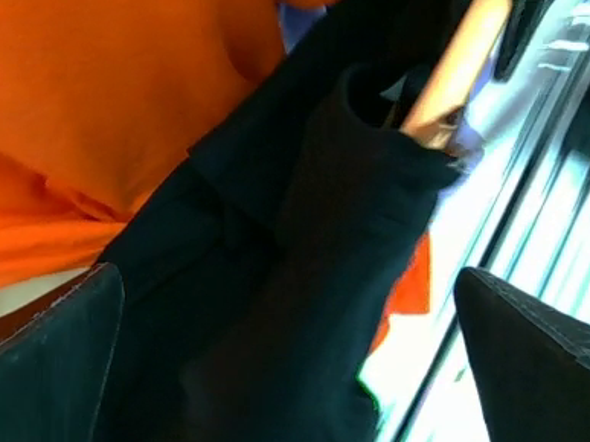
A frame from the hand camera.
Between the spot at <205, 93> and the spot at <444, 119>, the one that lies farther from the camera is the spot at <205, 93>.
Along the optical axis, the spot at <75, 211> is offset behind the spot at <465, 333> by twenty-three centimetres.
Along the viewing axis, the spot at <136, 73> lies beyond the spot at <506, 57> by eight centimetres.
Measured from the camera, the spot at <124, 252> is thirty-eight centimetres away.
Between the spot at <136, 73> and the spot at <205, 93>, the distance is four centimetres.
